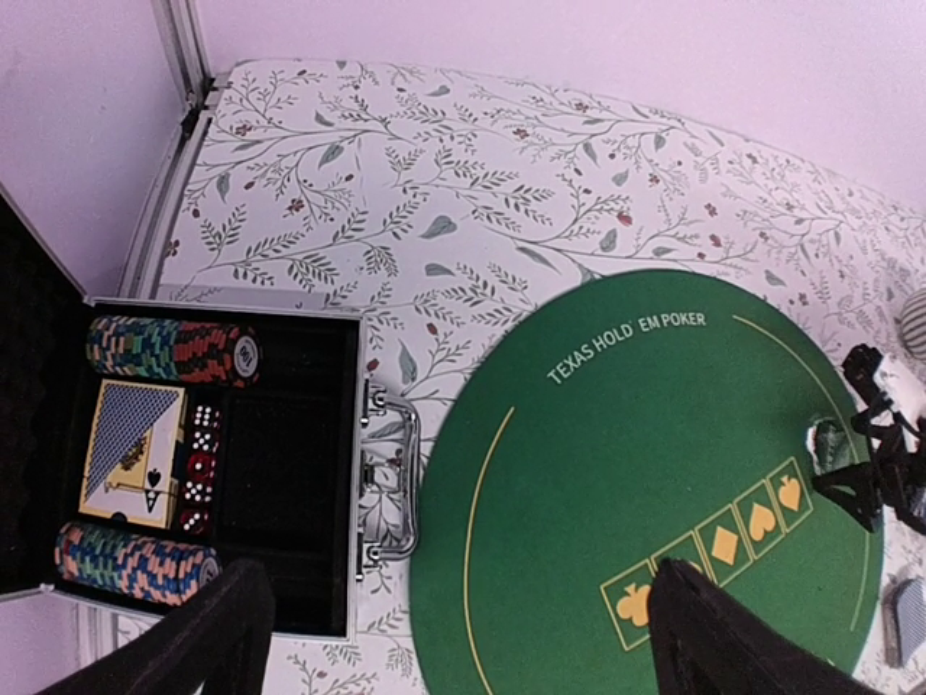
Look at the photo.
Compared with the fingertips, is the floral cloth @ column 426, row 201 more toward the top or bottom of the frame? top
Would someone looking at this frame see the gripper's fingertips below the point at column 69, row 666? no
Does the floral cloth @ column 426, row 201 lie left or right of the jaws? left
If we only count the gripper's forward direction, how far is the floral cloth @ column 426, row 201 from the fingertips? 34.1 centimeters
